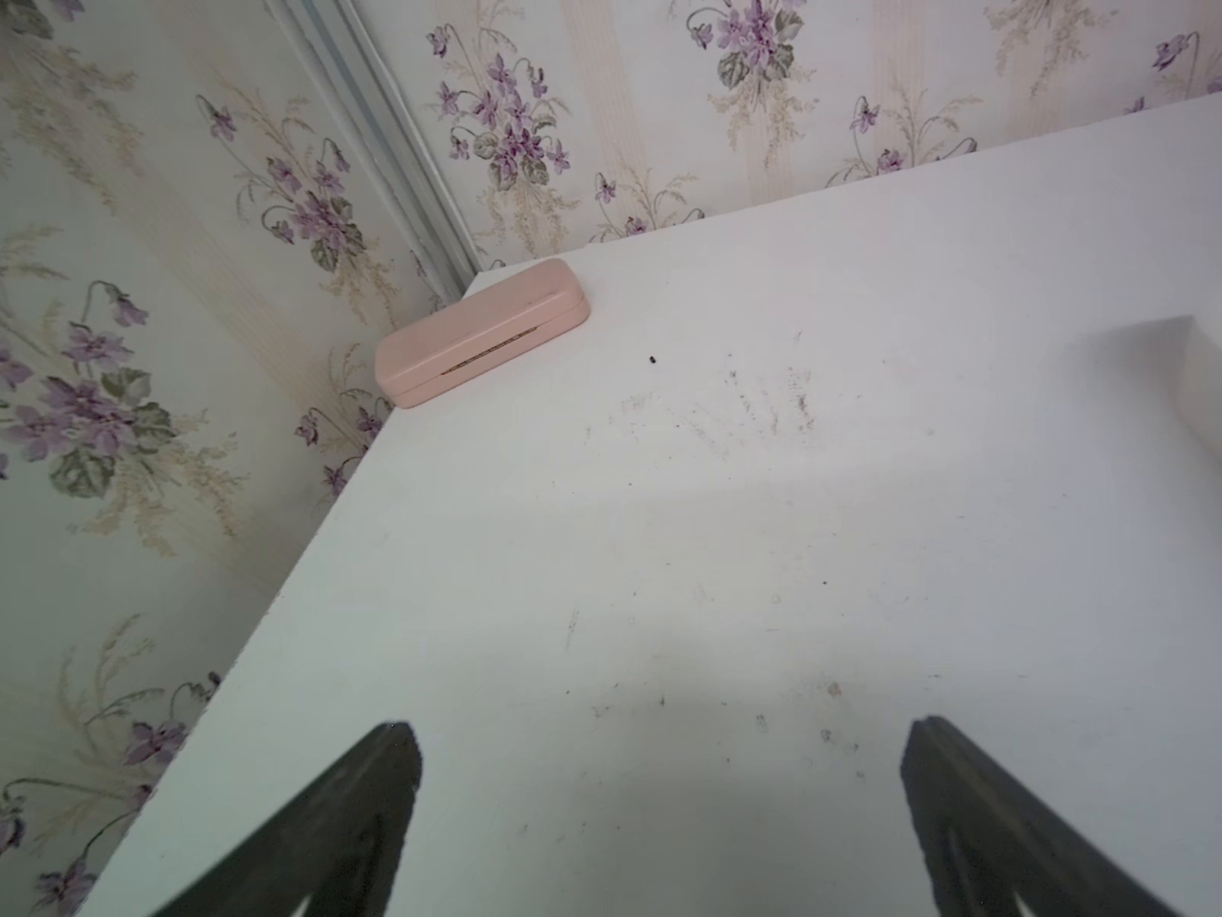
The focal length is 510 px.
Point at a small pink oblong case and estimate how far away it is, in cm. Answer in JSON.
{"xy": [481, 333], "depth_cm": 37.2}
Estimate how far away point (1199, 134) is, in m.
0.340
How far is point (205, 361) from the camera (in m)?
0.311
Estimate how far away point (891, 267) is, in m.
0.338
